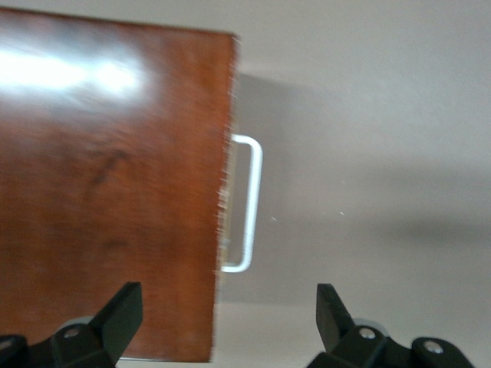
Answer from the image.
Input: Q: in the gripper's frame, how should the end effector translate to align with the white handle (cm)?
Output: right: 0.1, up: 11.1
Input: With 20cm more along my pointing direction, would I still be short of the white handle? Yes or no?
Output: Yes
